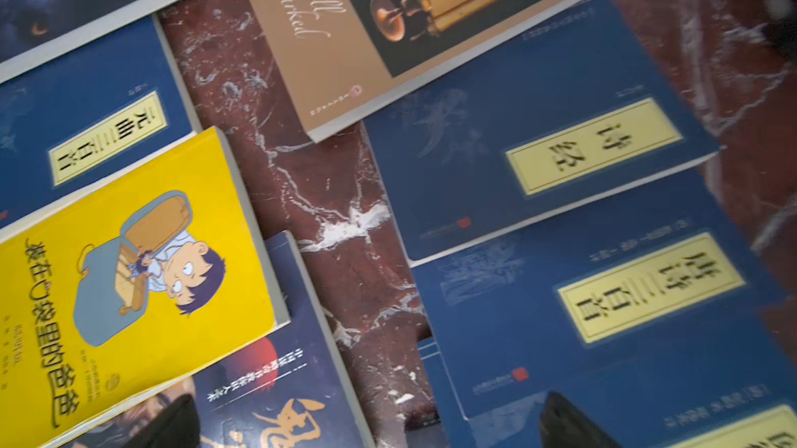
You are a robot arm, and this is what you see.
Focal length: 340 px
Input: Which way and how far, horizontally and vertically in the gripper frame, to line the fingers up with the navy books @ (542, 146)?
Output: 107 mm right, 28 mm up
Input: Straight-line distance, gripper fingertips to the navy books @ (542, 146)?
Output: about 185 mm
